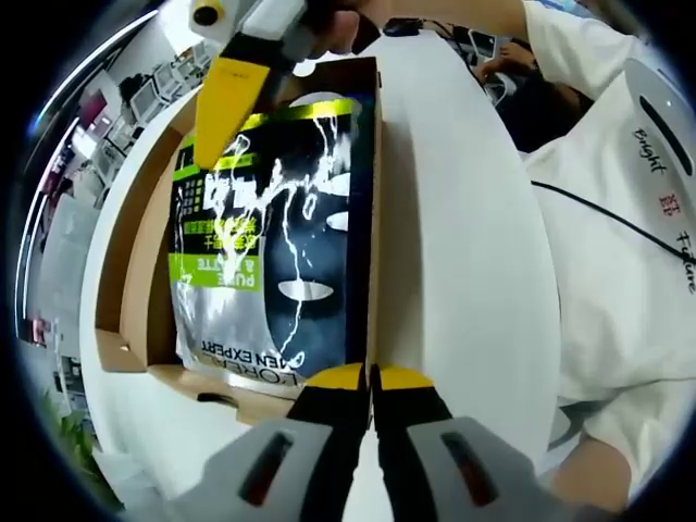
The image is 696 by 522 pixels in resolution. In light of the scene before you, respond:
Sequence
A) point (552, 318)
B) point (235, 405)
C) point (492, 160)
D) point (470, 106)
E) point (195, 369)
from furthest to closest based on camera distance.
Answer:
point (470, 106), point (492, 160), point (552, 318), point (195, 369), point (235, 405)

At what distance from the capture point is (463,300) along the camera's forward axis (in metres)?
0.169

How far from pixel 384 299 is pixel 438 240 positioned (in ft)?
0.222

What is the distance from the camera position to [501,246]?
0.178 meters

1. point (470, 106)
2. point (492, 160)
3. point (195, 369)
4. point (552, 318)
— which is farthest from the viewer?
point (470, 106)

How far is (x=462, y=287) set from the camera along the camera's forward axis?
172 millimetres

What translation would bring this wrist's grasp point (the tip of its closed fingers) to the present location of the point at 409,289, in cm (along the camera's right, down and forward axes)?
(3.8, -3.1, 5.3)

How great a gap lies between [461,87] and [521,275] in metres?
0.302

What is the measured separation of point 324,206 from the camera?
0.373 feet

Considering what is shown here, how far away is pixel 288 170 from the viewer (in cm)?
11.5

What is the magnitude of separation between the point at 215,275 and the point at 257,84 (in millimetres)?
107

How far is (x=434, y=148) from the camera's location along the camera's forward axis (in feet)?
0.715

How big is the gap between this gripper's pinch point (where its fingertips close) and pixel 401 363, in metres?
0.054

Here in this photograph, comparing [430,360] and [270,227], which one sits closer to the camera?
[270,227]

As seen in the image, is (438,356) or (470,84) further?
(470,84)

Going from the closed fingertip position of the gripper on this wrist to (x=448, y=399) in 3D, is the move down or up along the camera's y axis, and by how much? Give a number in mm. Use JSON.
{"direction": "down", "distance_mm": 54}

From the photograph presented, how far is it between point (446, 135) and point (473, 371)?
0.244 meters

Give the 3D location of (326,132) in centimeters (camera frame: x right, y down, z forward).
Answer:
(-2.1, -7.5, 11.3)

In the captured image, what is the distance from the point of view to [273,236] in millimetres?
114

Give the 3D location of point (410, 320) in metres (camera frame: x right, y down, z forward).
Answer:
(0.036, 0.043, 0.170)

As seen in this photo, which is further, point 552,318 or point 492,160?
point 492,160

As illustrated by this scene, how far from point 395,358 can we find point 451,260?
91 mm

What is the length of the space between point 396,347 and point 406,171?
0.534 ft

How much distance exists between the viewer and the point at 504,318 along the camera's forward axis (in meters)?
0.160

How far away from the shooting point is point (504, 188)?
0.195 metres

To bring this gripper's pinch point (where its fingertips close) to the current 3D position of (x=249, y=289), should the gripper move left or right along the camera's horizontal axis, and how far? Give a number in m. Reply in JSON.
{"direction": "left", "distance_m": 0.061}

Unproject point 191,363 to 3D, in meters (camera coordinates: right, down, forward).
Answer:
(-0.118, 0.068, 0.113)
